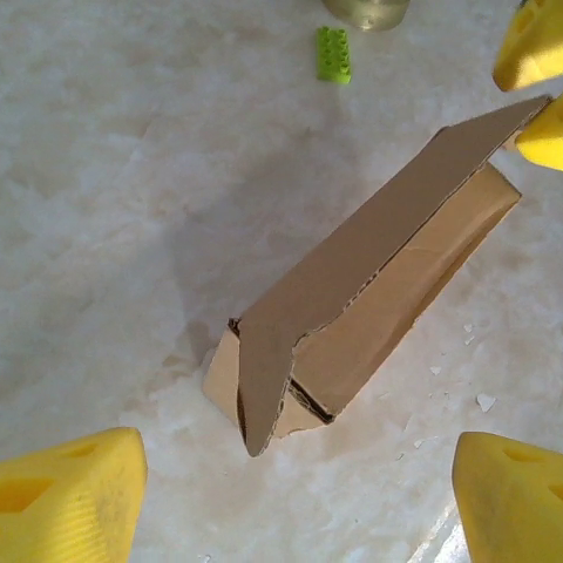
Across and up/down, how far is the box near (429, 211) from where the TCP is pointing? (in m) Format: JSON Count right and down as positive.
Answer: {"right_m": 0.047, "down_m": -0.023}
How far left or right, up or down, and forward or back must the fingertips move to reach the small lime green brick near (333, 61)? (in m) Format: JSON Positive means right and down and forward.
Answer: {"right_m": 0.032, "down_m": -0.072, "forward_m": 0.422}
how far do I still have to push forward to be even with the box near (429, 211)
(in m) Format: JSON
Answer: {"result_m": 0.092}
